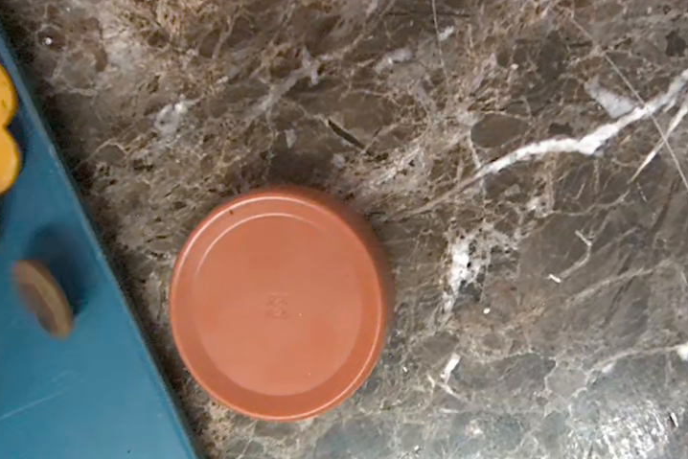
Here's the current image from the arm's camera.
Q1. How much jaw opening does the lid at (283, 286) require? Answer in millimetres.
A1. 80 mm.

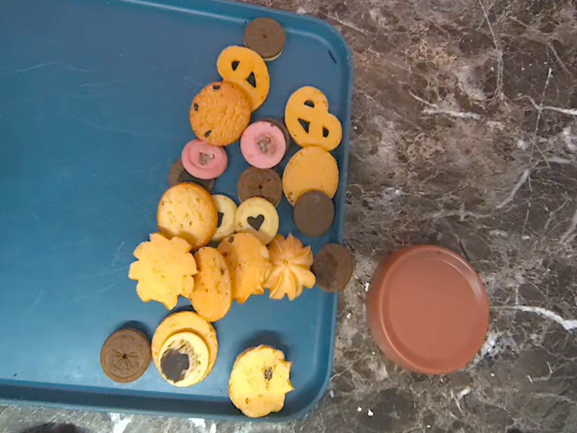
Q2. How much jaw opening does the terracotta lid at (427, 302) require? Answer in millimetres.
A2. 85 mm.

